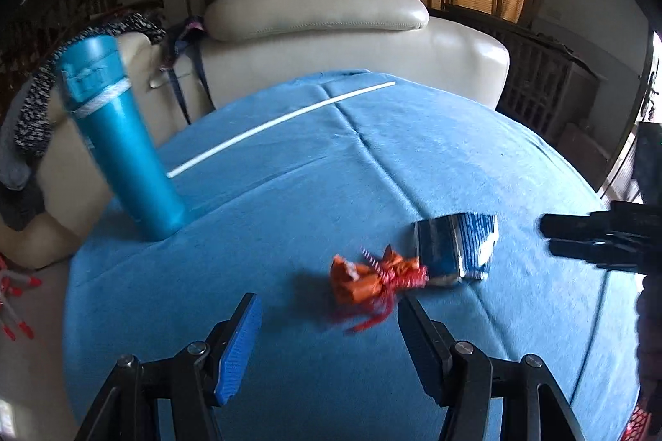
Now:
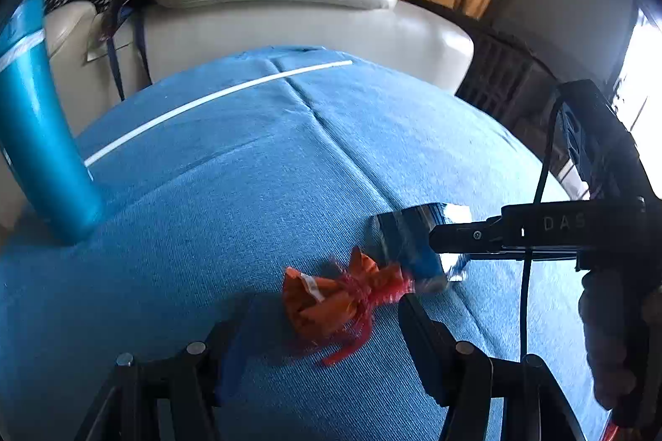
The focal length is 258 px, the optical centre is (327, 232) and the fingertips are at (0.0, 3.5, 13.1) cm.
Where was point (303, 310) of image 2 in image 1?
[343, 286]
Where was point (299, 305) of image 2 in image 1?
[341, 283]
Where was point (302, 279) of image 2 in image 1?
[345, 264]
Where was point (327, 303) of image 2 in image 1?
[361, 282]
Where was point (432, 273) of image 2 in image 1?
[449, 269]
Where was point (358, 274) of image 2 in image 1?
[387, 264]
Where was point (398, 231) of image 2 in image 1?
[430, 236]
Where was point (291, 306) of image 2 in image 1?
[335, 283]
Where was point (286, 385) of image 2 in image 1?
[320, 350]
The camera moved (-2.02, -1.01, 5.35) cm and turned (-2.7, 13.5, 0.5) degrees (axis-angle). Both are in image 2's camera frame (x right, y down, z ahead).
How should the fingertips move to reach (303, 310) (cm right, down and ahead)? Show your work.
Match in image 1: (343, 286)
Lens distortion: small
With the camera's turn undone = (343, 286) rotated by (2.7, -13.5, -0.5) degrees = (282, 274)
Shift in y = 274 - 310 = -36 px
Pixels from centre = 274 - 232 = 42 px
Depth = (focal length * move down - pixels from centre * move ahead) / shift = (258 * (-1.01) - 42 * 5.35) / (-36) = (-260.58 - 224.7) / (-36) = -485.28 / (-36) = 13.5 cm
Right of the camera = (x - centre x) * depth / focal length = (303 - 327) * 13.5 / 258 = -1.3 cm
Down from the camera = (y - centre y) * depth / focal length = (310 - 232) * 13.5 / 258 = 4.1 cm
Offset = (right, down, depth) - fingertips = (-1.3, 4.1, 13.5) - (0.0, 3.5, 13.1) = (-1.3, 0.6, 0.4) cm
Would closing now pinch that exact spot? yes
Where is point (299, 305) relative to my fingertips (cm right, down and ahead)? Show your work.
Match in image 1: (341, 283)
Lens distortion: small
With the camera's turn undone = (341, 283) rotated by (2.7, -13.5, -0.5) degrees = (280, 271)
Shift in y = 271 - 305 = -34 px
Pixels from centre = 271 - 232 = 39 px
Depth = (focal length * move down - pixels from centre * move ahead) / shift = (258 * (-1.01) - 39 * 5.35) / (-34) = (-260.58 - 208.65) / (-34) = -469.23 / (-34) = 13.8 cm
Right of the camera: about -1.6 cm
Down from the camera: about 4.1 cm
Offset = (right, down, depth) - fingertips = (-1.6, 4.1, 13.8) - (0.0, 3.5, 13.1) = (-1.6, 0.6, 0.7) cm
Would closing now pinch that exact spot? maybe
